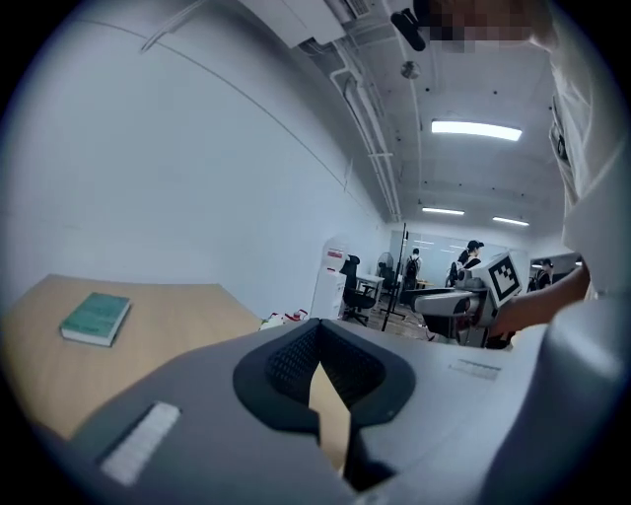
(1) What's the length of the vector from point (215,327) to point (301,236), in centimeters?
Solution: The distance of point (215,327) from point (301,236) is about 117.4 centimeters.
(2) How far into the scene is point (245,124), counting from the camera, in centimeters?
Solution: From where the picture was taken, point (245,124) is about 80.7 centimeters away.
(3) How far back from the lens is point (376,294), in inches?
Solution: Seen from the camera, point (376,294) lies at a depth of 117.6 inches.
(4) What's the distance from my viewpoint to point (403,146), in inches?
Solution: Point (403,146) lies at roughly 101.4 inches from the camera.
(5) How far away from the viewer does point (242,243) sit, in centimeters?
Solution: From the lens, point (242,243) is about 98.6 centimeters away.
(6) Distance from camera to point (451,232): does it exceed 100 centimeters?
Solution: Yes.
